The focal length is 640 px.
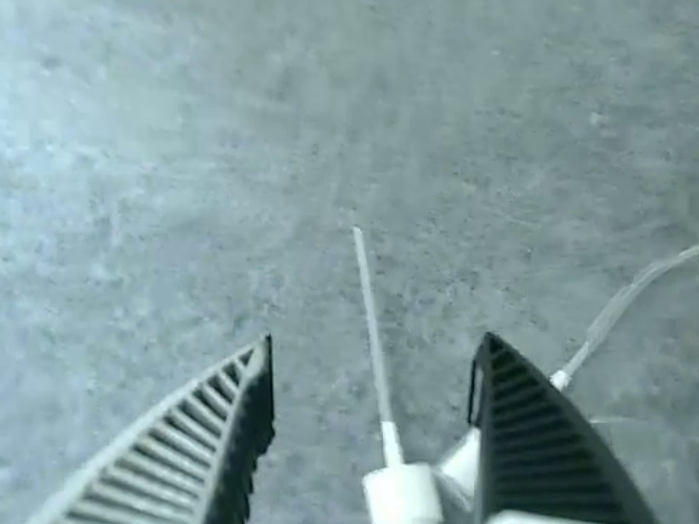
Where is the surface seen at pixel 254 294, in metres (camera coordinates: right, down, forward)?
(-0.039, 0.013, 0.260)

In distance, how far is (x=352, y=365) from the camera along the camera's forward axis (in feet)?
0.79

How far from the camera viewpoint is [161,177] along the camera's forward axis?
0.969 ft

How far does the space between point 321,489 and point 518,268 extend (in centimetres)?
11.1

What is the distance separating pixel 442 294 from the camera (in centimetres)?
25.0

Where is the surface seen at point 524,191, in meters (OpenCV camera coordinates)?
(0.073, -0.030, 0.270)

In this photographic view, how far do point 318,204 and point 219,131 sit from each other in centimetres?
6.7

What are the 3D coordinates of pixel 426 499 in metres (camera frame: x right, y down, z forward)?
(0.025, 0.076, 0.210)

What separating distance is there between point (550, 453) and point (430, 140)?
8.34 inches

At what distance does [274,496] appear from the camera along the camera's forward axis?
22.2 centimetres

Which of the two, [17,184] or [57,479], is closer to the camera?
[57,479]

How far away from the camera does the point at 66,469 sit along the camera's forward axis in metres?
0.24

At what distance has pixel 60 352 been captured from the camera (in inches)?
10.20

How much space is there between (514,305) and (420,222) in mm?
51

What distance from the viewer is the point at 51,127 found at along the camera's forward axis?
0.32 metres

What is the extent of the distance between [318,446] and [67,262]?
14.0cm

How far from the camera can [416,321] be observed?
246mm

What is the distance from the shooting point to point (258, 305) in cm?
25.7

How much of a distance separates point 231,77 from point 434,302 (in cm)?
16.1

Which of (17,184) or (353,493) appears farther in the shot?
(17,184)
